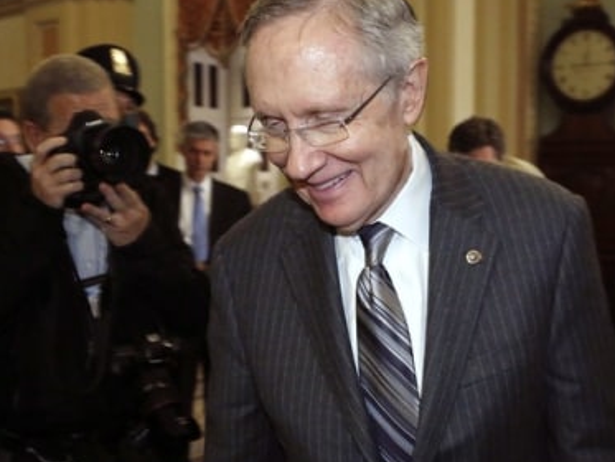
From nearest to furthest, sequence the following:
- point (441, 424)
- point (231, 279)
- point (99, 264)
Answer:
point (441, 424), point (231, 279), point (99, 264)

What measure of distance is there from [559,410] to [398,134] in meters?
0.48

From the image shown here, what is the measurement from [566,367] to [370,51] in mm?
539

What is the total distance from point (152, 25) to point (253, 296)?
26.9ft

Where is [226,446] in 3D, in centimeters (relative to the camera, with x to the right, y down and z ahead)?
(-13, 35, 143)

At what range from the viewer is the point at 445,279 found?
1.29 meters

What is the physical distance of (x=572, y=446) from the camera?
130 centimetres

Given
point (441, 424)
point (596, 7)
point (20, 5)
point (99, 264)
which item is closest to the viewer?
point (441, 424)

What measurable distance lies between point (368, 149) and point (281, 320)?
1.01 ft

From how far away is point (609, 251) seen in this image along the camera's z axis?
650 cm

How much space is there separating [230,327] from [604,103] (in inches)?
226

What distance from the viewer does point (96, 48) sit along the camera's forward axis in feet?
9.52

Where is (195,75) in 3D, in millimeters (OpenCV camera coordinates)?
(-1091, -1525, 9033)

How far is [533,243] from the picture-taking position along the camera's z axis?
130 cm

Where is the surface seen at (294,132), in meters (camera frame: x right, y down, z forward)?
(-0.02, -0.13, 1.24)

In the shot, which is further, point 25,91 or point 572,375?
point 25,91

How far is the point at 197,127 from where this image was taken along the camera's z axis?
5.49 meters

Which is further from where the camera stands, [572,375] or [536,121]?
[536,121]

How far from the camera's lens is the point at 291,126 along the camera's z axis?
1.24m

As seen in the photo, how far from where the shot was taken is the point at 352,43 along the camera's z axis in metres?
1.20

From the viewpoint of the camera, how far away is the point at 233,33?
8.40m

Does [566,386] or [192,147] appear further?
[192,147]

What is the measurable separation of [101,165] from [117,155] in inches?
1.6
